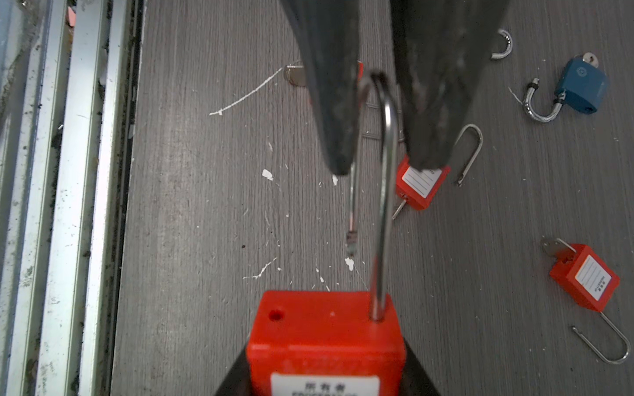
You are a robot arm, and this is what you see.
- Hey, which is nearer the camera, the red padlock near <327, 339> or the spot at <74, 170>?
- Closer: the red padlock near <327, 339>
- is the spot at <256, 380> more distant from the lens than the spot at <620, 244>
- no
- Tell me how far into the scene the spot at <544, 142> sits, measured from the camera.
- The camera is 29.9 centimetres from the spot at <544, 142>.
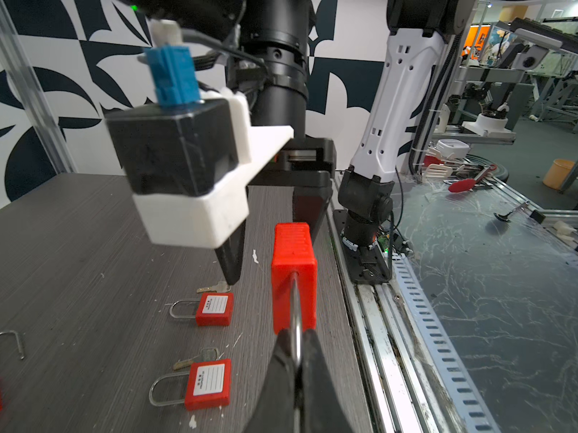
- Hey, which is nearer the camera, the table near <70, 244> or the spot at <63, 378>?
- Closer: the spot at <63, 378>
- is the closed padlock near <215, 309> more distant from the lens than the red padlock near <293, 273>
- yes
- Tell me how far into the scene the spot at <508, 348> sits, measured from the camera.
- The camera is 33.2 centimetres from the spot at <508, 348>.
